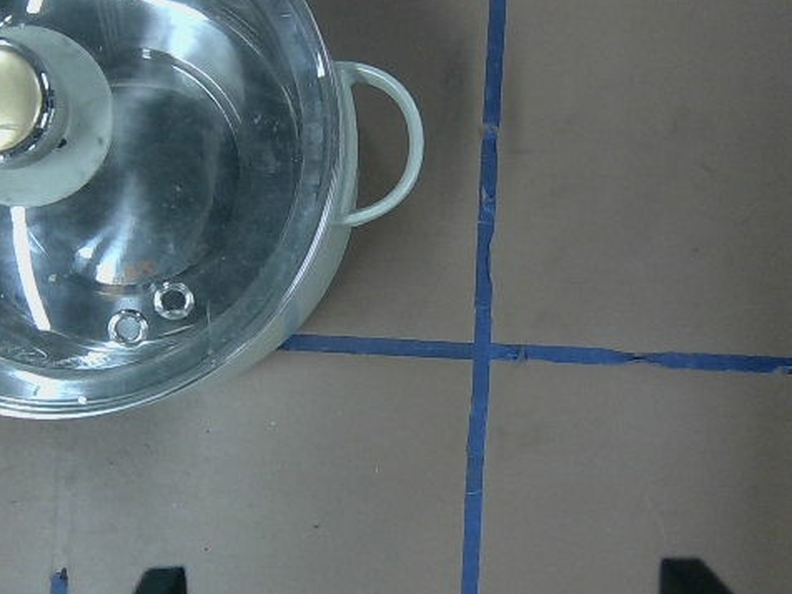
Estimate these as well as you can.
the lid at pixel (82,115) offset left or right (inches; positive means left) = +4.7
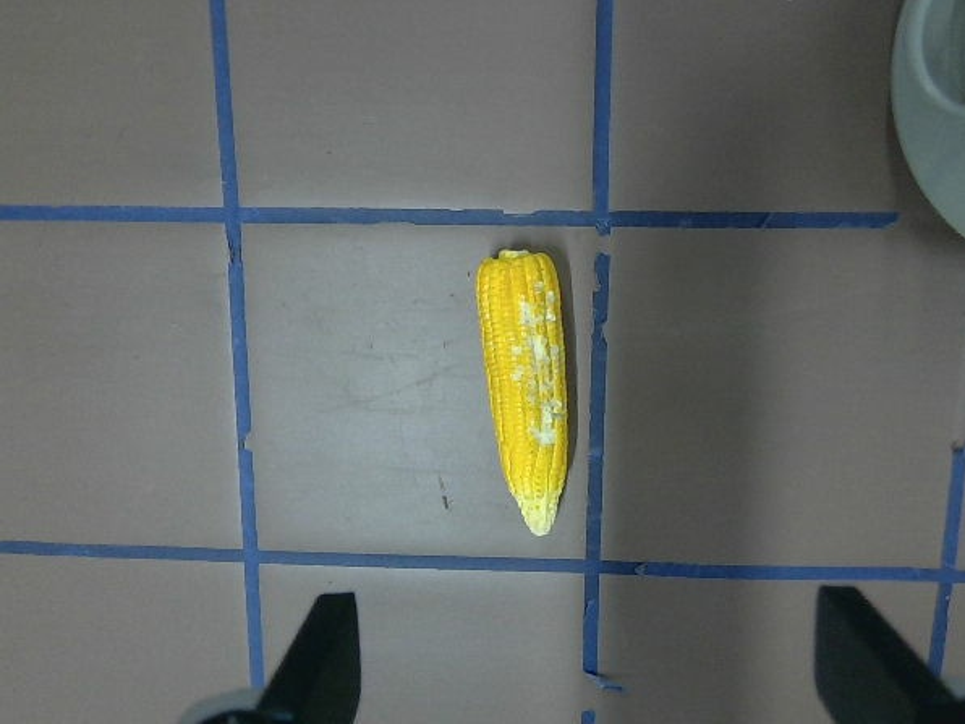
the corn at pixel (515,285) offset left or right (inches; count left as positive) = +0.7
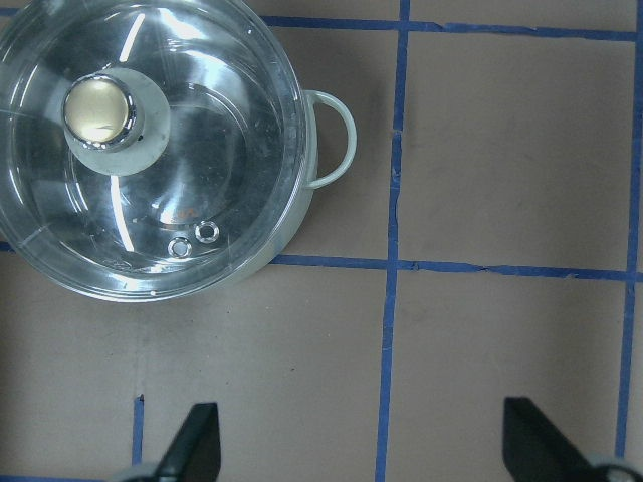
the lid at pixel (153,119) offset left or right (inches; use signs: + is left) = +4.8
